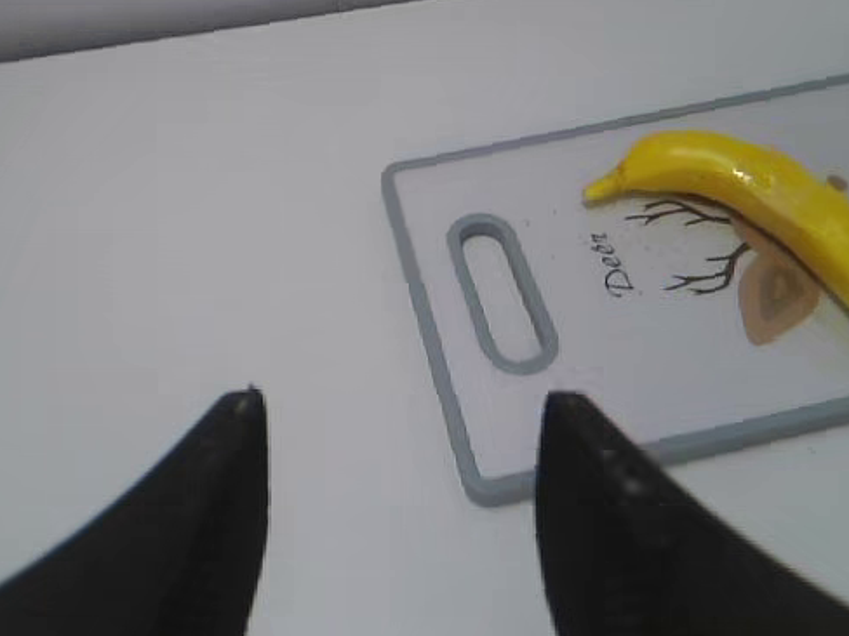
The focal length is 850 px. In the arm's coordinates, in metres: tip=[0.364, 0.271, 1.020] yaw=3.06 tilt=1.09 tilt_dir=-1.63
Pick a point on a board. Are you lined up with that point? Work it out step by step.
Board: at (434, 310)
Where the gripper would land if lowered straight down: below the image
Offset right in the image ≈ 0.011 m
Offset up in the image ≈ 0.225 m
Image right, in the arm's axes = (cos(yaw), sin(yaw)) = (cos(3.06), sin(3.06)) = (-0.997, 0.082)
Image up, in the arm's axes = (-sin(yaw), cos(yaw)) = (-0.082, -0.997)
Move = offset right × image right + offset up × image up = 0.011 × (-0.997, 0.082) + 0.225 × (-0.082, -0.997) = (-0.029, -0.223) m
Goal = tip + move = (0.364, 0.271) + (-0.029, -0.223) = (0.335, 0.048) m
Distance to move = √((-0.029)² + (-0.223)²) = 0.225 m
Lined up (within 0.02 m)? 0.225 ≥ 0.02, so no
